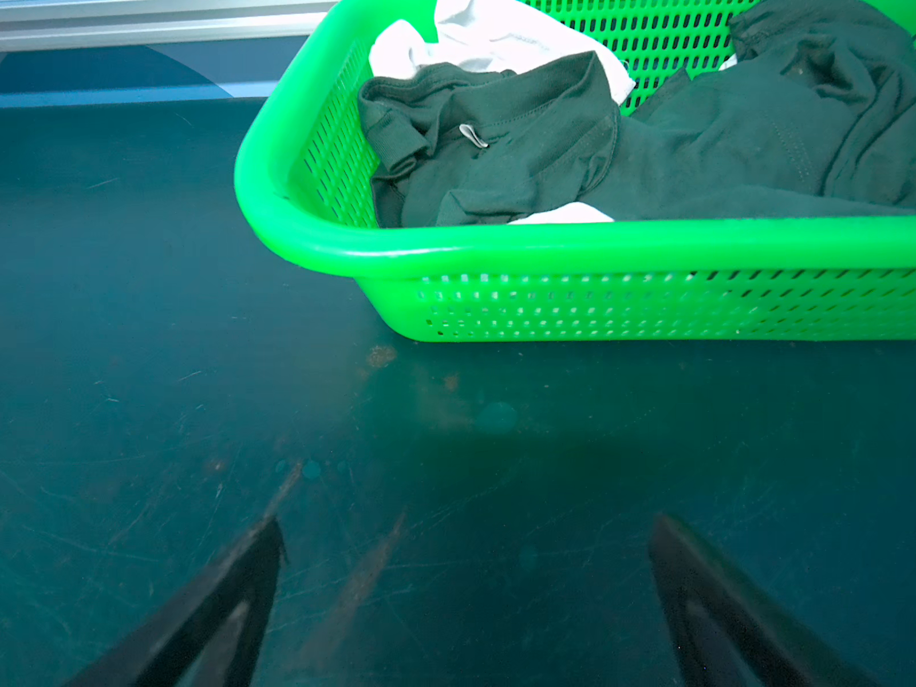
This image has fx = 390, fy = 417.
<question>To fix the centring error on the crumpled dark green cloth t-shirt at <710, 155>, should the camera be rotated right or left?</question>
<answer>right</answer>
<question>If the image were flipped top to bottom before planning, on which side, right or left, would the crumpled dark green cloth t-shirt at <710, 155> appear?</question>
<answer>right</answer>
